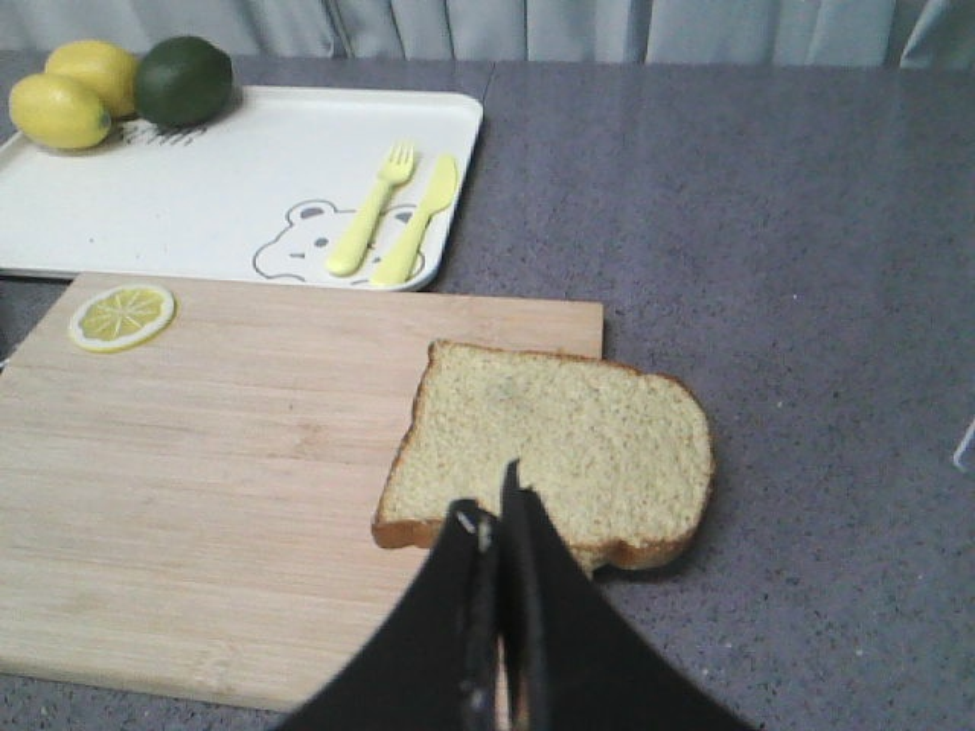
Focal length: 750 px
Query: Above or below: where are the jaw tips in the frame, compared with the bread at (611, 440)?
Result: The jaw tips appear below the bread at (611, 440) in the frame.
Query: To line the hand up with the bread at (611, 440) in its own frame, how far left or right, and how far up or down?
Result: Aligning the claw with the bread at (611, 440) in the gripper's frame takes 54 mm to the right and 90 mm down.
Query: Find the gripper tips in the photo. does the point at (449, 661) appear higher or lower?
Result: The point at (449, 661) is lower in the photo.
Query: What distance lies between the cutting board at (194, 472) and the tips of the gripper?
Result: Estimated at 285 mm.
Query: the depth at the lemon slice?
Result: I'd estimate 439 mm.
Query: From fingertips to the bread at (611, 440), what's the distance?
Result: Approximately 234 mm.
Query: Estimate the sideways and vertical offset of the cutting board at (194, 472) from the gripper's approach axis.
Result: Go 143 mm to the left and 112 mm down.
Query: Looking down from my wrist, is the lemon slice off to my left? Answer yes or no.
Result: yes
